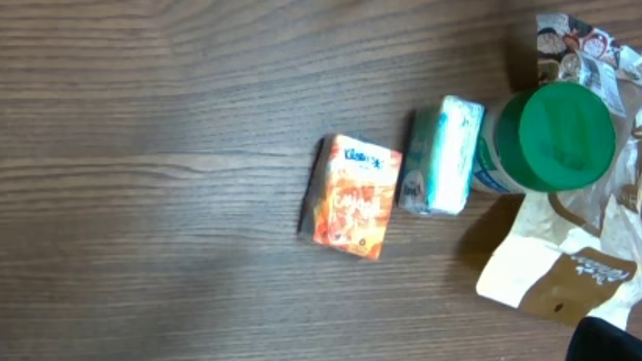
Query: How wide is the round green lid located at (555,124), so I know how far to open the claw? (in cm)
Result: 7.0 cm.
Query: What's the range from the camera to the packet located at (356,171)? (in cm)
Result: 33.7 cm.
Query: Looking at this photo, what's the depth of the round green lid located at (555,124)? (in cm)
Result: 30.0 cm.
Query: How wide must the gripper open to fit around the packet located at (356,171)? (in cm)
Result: 5.5 cm.
